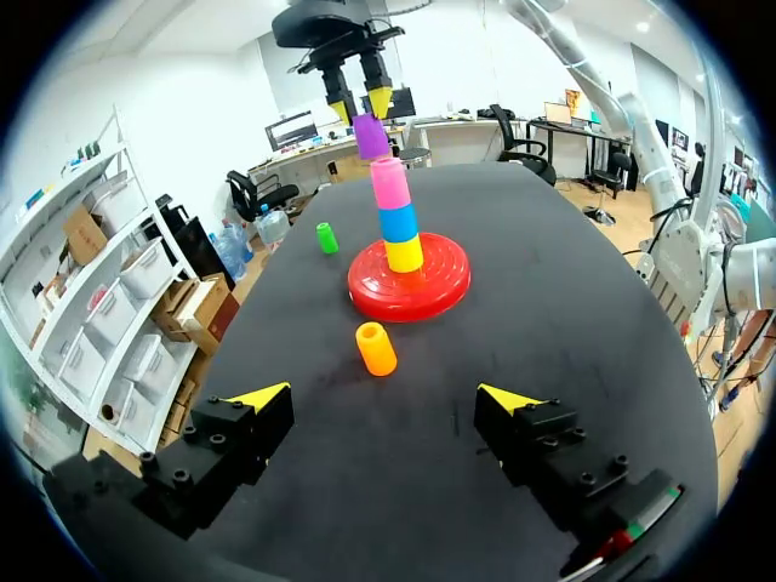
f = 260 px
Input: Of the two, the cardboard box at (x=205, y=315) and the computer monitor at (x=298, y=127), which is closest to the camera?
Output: the cardboard box
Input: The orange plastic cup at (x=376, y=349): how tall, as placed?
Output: 55 millimeters
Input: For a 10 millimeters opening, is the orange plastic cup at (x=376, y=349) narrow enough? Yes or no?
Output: no
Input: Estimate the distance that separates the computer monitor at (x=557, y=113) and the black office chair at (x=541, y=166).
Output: 1257 millimeters
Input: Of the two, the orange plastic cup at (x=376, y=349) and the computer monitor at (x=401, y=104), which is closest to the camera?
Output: the orange plastic cup
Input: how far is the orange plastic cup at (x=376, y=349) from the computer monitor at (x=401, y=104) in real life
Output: 2639 millimeters
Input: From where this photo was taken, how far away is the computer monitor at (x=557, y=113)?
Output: 1771 millimeters
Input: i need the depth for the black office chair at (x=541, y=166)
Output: 1434 millimeters
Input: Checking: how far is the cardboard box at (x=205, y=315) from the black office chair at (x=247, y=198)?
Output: 1484 millimeters
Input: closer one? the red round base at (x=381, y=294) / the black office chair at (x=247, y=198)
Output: the red round base
